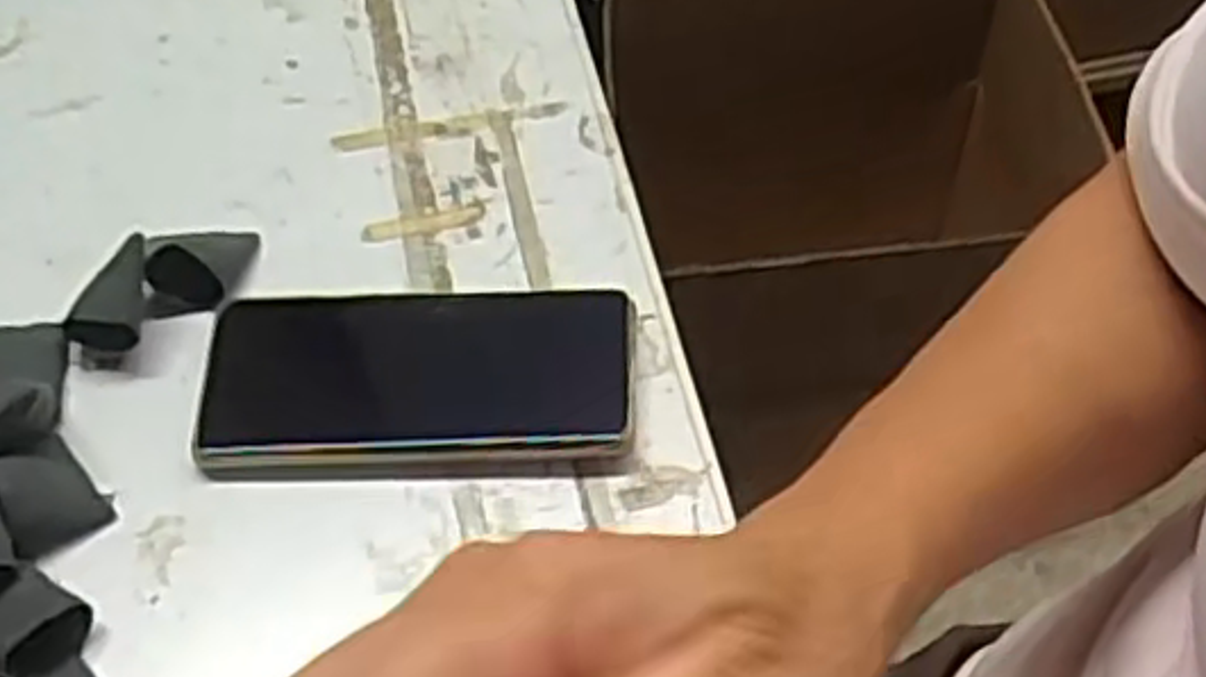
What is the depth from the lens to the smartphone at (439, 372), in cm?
50.6
